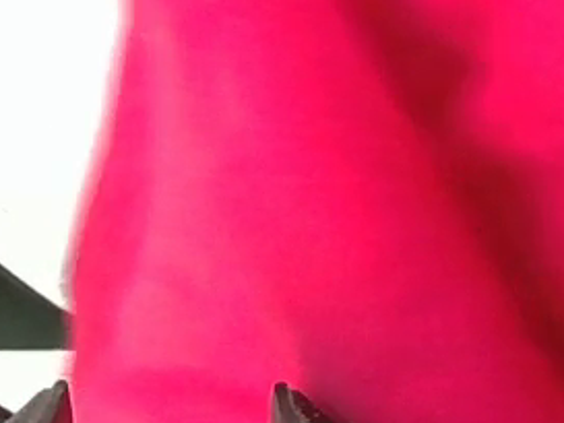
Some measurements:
Prompt: Find the depth of the shirt near 432,170.
Response: Depth: 147 mm.

Prompt: Estimate the camera's range to the spot at 286,349.
Response: Close to 152 mm.

Prompt: Could you estimate how far the spot at 387,211 is from the camera?
Response: Maybe 144 mm.

Prompt: Which would the camera see as farther away: the spot at 544,401 or the spot at 531,19?
Response: Farther: the spot at 531,19

Prompt: Along the viewing direction, how far away is the spot at 335,271?
Response: The spot at 335,271 sits about 145 mm away.

Prompt: So how far away from us is the spot at 449,7 in this picture?
Response: Around 158 mm.

Prompt: The spot at 228,98 — depth?
Response: The spot at 228,98 sits about 171 mm away.

